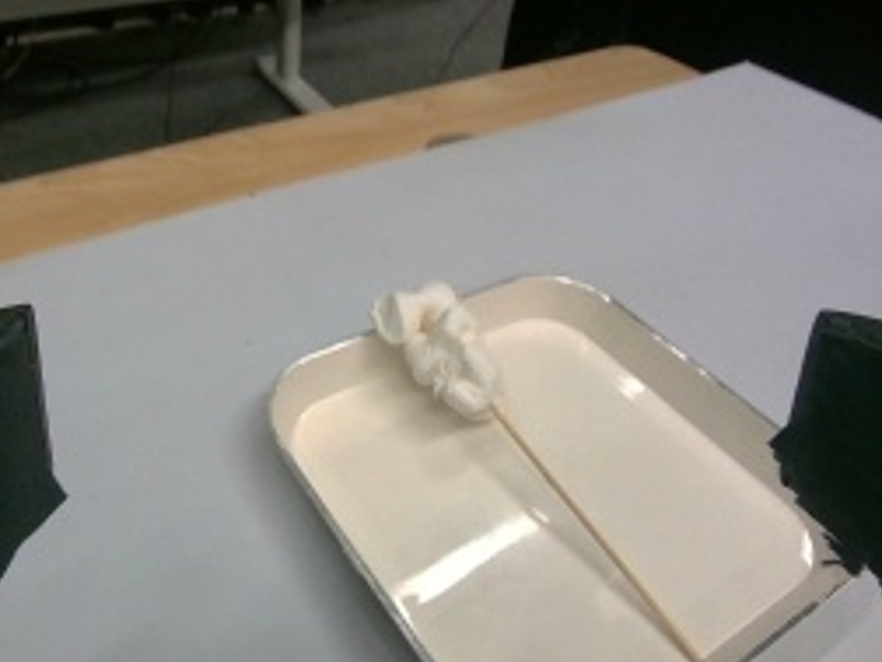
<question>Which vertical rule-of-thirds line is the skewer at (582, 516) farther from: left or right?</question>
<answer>left</answer>
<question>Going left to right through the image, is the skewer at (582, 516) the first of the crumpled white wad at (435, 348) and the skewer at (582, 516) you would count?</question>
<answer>no</answer>
